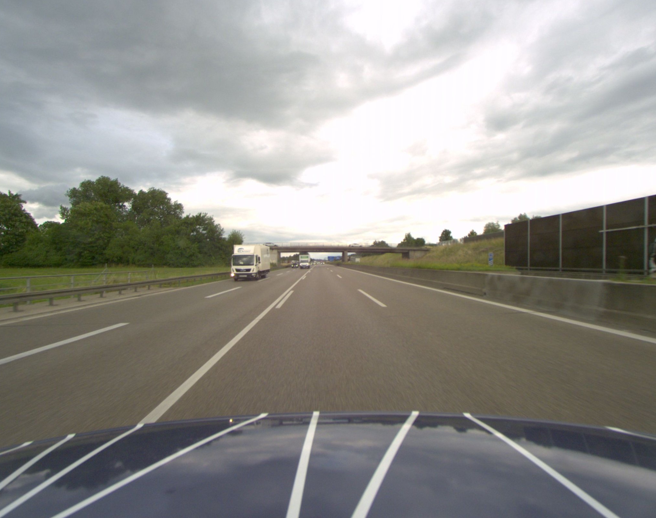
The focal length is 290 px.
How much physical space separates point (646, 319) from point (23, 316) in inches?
671

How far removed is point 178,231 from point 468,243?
7338 cm

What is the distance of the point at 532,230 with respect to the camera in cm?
3884

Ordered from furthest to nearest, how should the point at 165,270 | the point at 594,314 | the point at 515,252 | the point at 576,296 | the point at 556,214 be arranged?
the point at 165,270, the point at 515,252, the point at 556,214, the point at 576,296, the point at 594,314

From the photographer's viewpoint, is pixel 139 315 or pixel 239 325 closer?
pixel 239 325

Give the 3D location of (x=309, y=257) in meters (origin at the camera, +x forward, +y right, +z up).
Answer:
(71.76, -4.86, 0.37)

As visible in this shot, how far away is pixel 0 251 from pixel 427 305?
320 ft

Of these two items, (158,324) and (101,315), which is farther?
(101,315)

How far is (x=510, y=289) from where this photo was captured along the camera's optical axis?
401 inches

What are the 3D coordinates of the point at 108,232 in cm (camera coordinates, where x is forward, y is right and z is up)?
(7191, -5561, 667)

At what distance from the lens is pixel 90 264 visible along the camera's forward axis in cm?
6721

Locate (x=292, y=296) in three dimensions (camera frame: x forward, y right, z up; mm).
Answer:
(14171, -1771, -1839)

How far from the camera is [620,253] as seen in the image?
27772 millimetres

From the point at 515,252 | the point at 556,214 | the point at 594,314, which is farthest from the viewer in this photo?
the point at 515,252

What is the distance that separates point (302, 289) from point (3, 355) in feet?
43.4

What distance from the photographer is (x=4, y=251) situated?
6458 centimetres

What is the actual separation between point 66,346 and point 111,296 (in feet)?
34.8

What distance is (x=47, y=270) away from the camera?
59166mm

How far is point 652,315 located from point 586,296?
4.73 ft

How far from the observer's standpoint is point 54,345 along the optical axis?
245 inches

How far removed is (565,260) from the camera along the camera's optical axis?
33.6m

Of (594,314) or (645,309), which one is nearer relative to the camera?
(645,309)

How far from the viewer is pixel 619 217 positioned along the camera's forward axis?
2788 cm
